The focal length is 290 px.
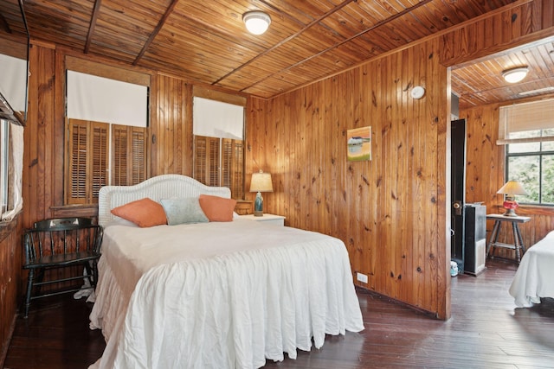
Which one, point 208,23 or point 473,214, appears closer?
point 208,23

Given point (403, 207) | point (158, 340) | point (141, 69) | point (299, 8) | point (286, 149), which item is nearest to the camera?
point (158, 340)

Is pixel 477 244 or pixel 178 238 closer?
pixel 178 238

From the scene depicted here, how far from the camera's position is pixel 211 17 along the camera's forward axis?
2.48 meters

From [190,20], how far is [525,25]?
8.80 feet

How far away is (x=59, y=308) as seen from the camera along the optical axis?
8.90 ft

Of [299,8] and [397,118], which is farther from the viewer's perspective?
[397,118]

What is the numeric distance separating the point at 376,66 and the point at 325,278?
2387 mm

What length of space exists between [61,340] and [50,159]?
188 cm

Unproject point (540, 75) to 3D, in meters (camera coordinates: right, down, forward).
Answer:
(3.39, -1.40, 3.67)

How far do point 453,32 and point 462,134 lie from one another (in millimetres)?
1668

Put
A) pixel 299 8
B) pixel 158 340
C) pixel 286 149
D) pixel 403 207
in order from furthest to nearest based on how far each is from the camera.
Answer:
pixel 286 149 → pixel 403 207 → pixel 299 8 → pixel 158 340

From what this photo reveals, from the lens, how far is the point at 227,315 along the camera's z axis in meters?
1.74

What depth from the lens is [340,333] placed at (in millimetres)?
2275

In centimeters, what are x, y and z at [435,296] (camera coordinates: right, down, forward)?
(148, 105, 267)

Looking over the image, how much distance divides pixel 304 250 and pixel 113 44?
9.35 ft

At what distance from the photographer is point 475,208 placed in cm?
399

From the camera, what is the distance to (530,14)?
2135mm

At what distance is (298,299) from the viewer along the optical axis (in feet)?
6.73

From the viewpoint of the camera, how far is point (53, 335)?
224 centimetres

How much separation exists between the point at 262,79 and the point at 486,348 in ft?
12.2

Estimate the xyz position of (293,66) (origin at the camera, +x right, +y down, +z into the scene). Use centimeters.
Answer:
(20, -145, 352)

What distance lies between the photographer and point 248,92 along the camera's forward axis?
4504 millimetres
